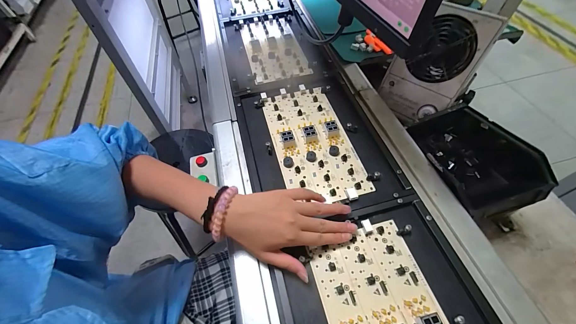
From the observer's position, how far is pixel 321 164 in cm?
41.6

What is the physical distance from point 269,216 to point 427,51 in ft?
1.427

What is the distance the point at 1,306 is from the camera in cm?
17.2

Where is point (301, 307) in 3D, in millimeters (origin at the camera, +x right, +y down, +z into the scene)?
(16, 175, 300)

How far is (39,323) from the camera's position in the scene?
0.182 meters

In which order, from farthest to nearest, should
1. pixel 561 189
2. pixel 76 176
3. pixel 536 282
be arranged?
pixel 561 189
pixel 536 282
pixel 76 176

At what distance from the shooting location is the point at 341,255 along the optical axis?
1.095ft

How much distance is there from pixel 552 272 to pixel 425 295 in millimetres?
283

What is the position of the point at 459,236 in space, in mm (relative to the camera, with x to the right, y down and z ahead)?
(227, 99, 330)

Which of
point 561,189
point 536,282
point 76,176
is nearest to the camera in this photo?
point 76,176

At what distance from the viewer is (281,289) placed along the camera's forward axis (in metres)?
0.309

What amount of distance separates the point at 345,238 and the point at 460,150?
1.013ft

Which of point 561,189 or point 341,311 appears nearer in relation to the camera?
point 341,311

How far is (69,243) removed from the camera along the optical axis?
0.277 metres

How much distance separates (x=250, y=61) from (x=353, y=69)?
0.799 feet

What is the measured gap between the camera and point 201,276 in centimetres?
51.1

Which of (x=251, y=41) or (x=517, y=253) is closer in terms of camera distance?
(x=517, y=253)

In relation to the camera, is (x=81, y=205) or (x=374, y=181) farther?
(x=374, y=181)

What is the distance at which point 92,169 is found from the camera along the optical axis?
297 mm

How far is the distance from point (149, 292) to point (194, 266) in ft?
0.316

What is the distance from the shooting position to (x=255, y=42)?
0.629 metres

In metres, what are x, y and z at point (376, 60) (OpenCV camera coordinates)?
(0.197, -0.226, 0.558)

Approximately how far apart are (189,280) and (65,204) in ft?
0.961
